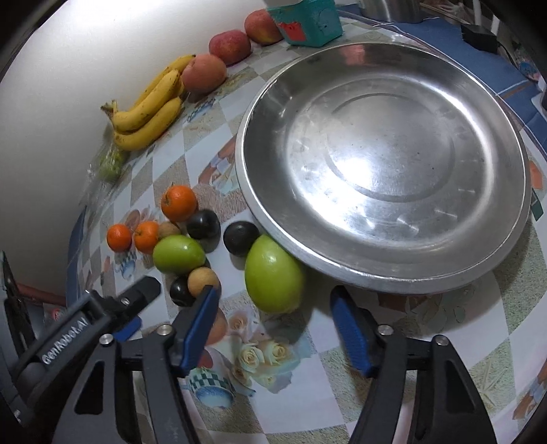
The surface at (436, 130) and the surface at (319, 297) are 16.5cm apart.
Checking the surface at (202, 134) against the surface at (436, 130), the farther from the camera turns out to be the surface at (202, 134).
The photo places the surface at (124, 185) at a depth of 30.9cm.
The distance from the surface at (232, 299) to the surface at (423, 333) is 14.1cm.
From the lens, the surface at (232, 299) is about 15.8cm away.
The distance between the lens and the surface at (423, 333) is 9.4cm.
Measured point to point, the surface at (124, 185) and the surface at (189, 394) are 35.2cm apart.
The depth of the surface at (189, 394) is 14.8cm.
